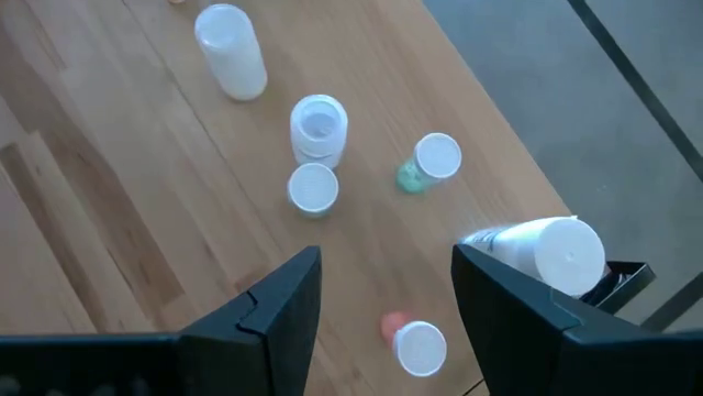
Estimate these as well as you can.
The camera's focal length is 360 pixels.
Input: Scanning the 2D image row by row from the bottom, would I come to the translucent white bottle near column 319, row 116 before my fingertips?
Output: no
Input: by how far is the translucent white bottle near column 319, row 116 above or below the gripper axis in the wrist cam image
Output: up 29 mm
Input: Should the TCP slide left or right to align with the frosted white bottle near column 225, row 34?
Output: left
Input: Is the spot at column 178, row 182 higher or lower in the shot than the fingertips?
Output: higher
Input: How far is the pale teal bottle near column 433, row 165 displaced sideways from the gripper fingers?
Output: right 30 mm
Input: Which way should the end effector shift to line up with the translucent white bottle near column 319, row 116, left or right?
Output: left
